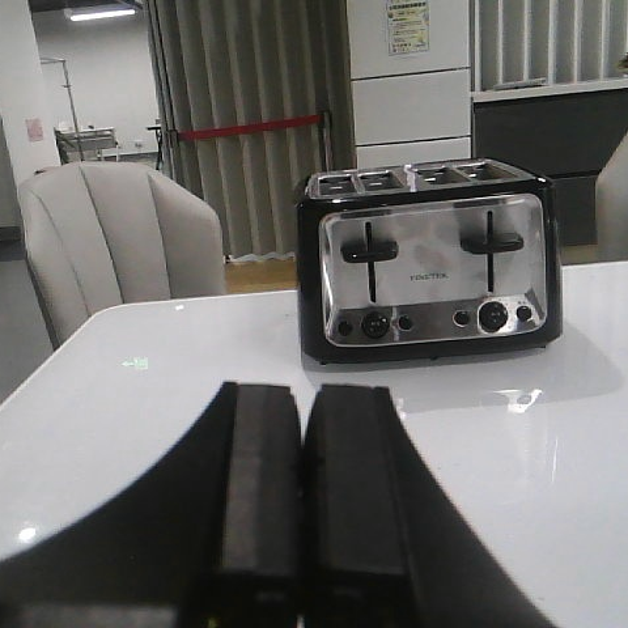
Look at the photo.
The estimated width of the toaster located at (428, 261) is 0.249 m.
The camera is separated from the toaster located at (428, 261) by 0.618 m.
